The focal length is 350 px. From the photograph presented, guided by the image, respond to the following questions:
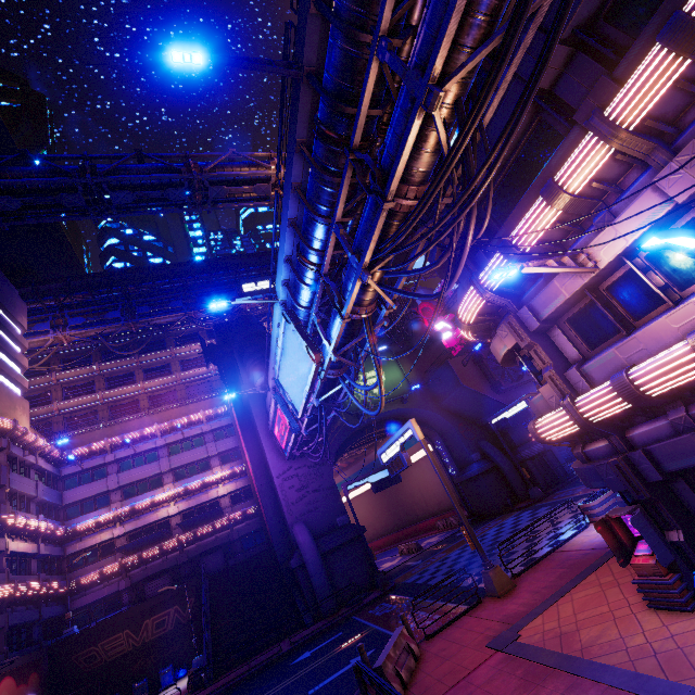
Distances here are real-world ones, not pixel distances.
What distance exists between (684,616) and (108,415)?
56.4m

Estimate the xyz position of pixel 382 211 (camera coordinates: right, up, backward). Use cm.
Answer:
(93, 358, -912)

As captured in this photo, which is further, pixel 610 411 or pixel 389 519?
pixel 389 519

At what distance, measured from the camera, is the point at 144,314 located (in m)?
50.1

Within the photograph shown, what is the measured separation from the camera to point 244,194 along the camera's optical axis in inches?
873

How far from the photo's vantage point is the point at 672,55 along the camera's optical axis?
625 centimetres

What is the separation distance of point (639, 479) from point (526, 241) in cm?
672

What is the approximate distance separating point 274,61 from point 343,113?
8.31 feet

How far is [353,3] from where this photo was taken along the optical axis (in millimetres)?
7676

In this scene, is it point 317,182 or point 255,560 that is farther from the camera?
point 255,560

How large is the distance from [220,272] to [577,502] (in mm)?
53522

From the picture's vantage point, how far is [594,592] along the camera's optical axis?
9938 mm

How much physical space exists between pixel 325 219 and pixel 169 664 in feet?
114

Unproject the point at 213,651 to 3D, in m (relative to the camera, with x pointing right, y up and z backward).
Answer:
(-8.87, -20.08, -22.98)

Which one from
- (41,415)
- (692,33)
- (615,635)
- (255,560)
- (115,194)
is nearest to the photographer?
(692,33)

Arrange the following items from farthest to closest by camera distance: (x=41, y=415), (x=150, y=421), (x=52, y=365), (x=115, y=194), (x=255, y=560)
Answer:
(x=52, y=365), (x=41, y=415), (x=150, y=421), (x=255, y=560), (x=115, y=194)

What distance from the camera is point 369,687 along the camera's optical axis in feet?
35.4

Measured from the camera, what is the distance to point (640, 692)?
5.99m

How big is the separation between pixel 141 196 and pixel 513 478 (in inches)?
1386

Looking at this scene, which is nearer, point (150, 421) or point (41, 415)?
point (150, 421)

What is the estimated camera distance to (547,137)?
31.8ft

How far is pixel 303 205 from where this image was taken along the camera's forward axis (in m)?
13.5

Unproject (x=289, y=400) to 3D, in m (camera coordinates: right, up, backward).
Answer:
(-3.46, -3.14, -20.70)
